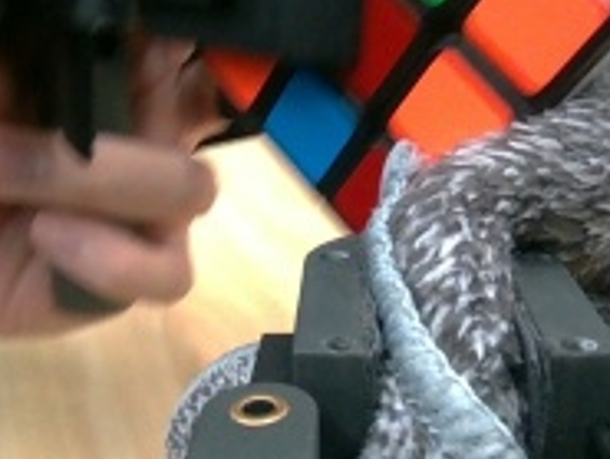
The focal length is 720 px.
<question>Q: distance between the spot at pixel (591, 338) and the spot at pixel (403, 424) (cm)? Just the number.</question>
<answer>2.2</answer>
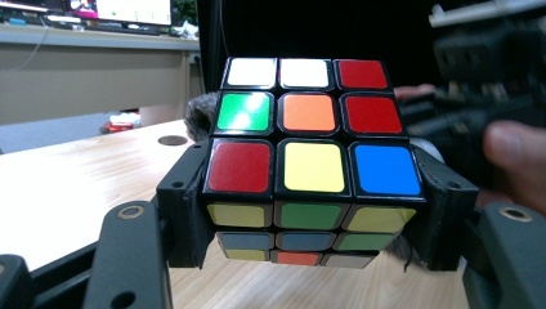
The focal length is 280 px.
<question>Q: distance between the puzzle cube seen at (308, 160) and the spot at pixel (219, 202) (cm)? Just the number.</question>
<answer>2.6</answer>
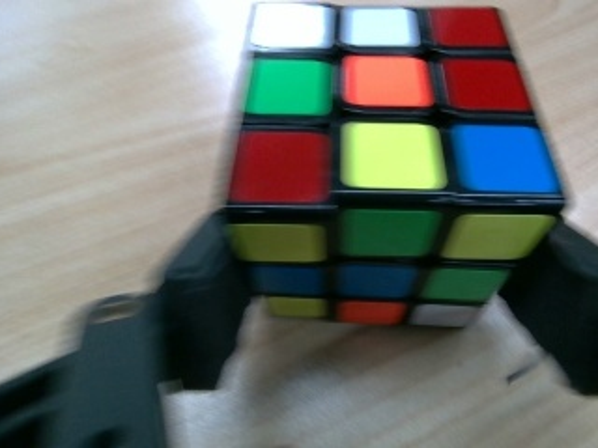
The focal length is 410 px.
<question>Q: distance between the scrambled puzzle cube seen at (389, 157) and the spot at pixel (98, 183) (cm)? Just the number.</question>
<answer>11.7</answer>
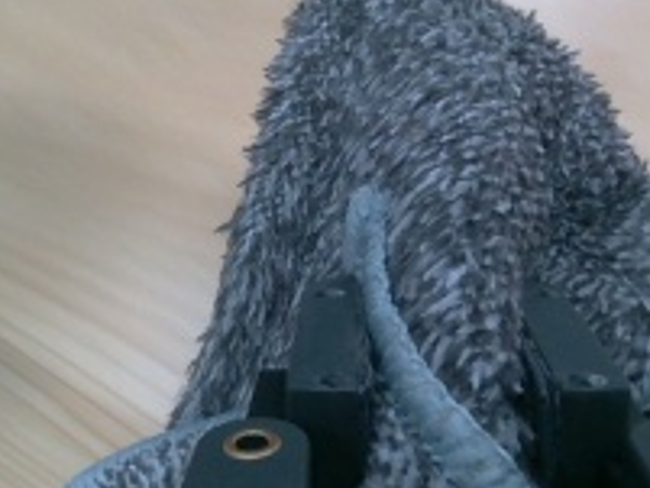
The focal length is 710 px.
<question>Q: distance between the spot at pixel (354, 363) and the spot at pixel (114, 227) (cm)? Just the number.</question>
<answer>14.6</answer>
